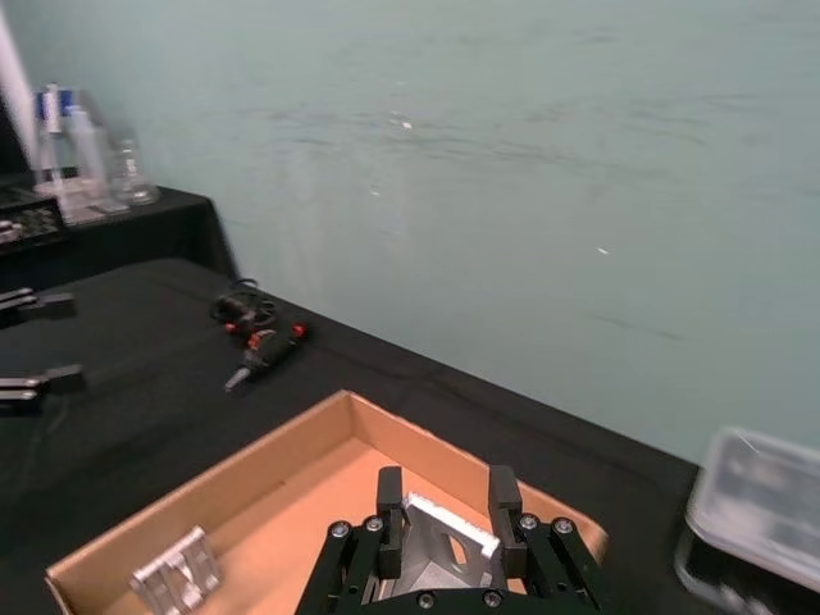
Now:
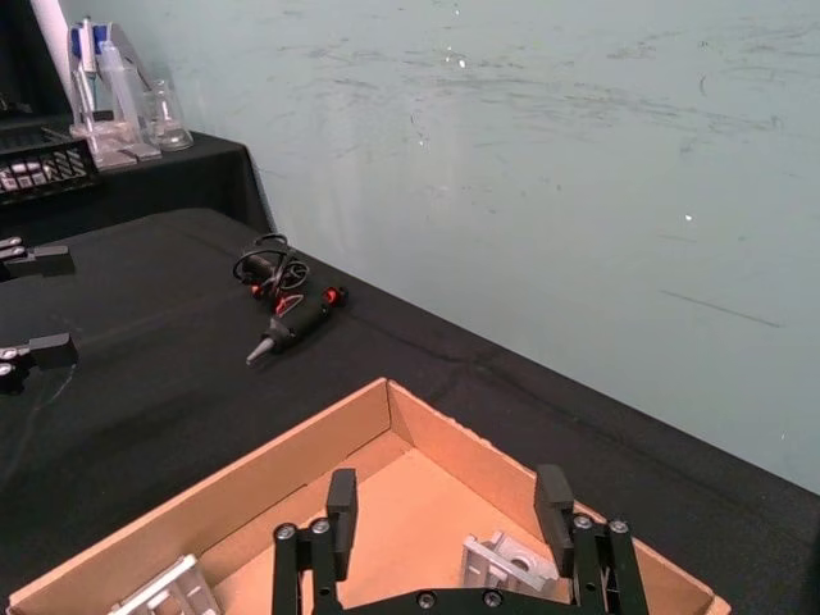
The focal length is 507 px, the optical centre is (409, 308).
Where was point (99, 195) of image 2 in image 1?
[68, 249]
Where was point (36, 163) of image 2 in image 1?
[6, 221]
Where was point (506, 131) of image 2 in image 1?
[448, 181]
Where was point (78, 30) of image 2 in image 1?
[43, 94]
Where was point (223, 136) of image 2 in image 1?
[188, 189]
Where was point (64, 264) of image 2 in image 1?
[66, 309]
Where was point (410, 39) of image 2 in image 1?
[361, 104]
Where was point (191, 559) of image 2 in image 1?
[200, 530]
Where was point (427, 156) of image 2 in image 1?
[380, 205]
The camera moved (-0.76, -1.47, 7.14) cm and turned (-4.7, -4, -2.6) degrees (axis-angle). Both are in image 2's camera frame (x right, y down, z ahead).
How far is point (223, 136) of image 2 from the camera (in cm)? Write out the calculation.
In image 1: (188, 189)
Lens distortion: small
Without the rotation = (188, 189) rotated by (4.7, 4, 2.6) degrees = (231, 139)
Parallax in x = 231 - 223 = 8 px, too small to triangulate
Estimated depth ≈ 131.3 cm
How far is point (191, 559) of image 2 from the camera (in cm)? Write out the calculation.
In image 1: (200, 530)
Lens distortion: small
Without the rotation = (200, 530) rotated by (4.7, 4, 2.6) degrees = (238, 469)
Parallax in y = 469 - 559 = -90 px
Pixels from centre = 469 - 308 = 161 px
Depth = (focal length × move down - pixels from centre × move ahead) / parallax = (507 × (-1.47) - 161 × 7.14) / (-90) = (-745.29 - 1149.54) / (-90) = -1894.83 / (-90) = 21.1 cm
